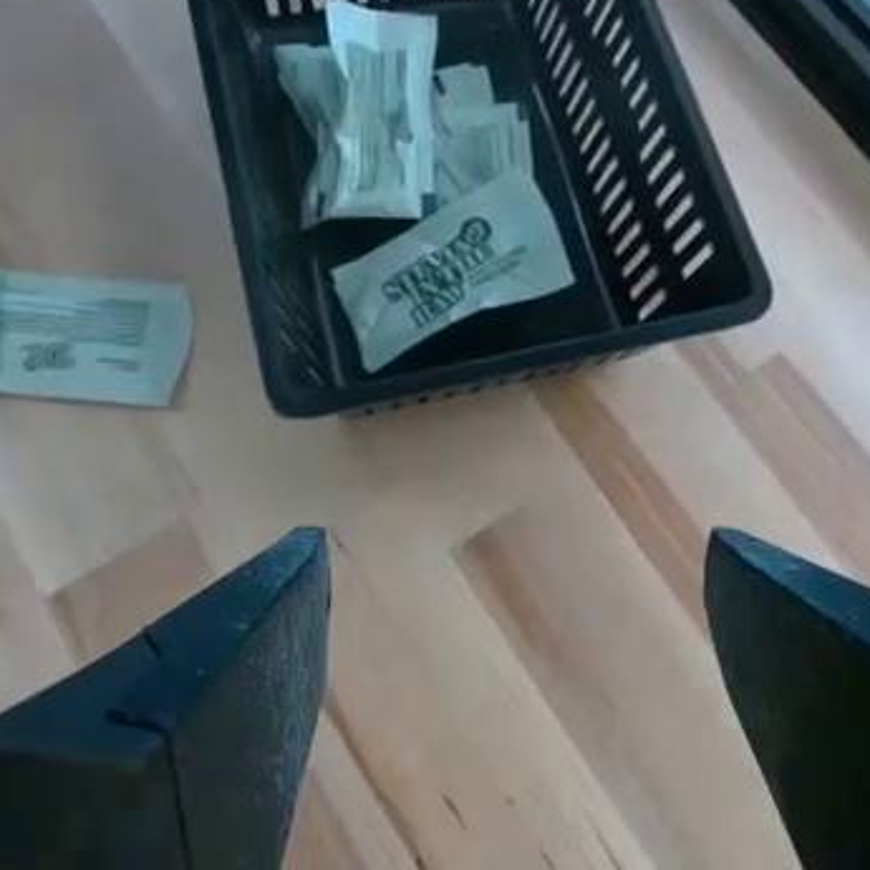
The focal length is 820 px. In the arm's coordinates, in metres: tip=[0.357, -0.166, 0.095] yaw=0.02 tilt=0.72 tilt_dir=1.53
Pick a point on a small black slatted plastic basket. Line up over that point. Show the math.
Small black slatted plastic basket: at (548, 21)
Spot straight below the gripper: (475, 636)
Offset right in the image ≈ 0.023 m
Offset up in the image ≈ 0.179 m
Image right, in the arm's axes = (cos(yaw), sin(yaw)) = (cos(0.02), sin(0.02)) = (1.000, 0.020)
Image up, in the arm's axes = (-sin(yaw), cos(yaw)) = (-0.020, 1.000)
Move = offset right * image right + offset up * image up = 0.023 * (1.000, 0.020) + 0.179 * (-0.020, 1.000) = (0.019, 0.179) m
New position = tip + move = (0.357, -0.166) + (0.019, 0.179) = (0.376, 0.013) m
Distance to move = sqrt(0.019^2 + 0.179^2) = 0.180 m
Lined up before moving (within 0.02 m)? 0.180 >= 0.02, so no
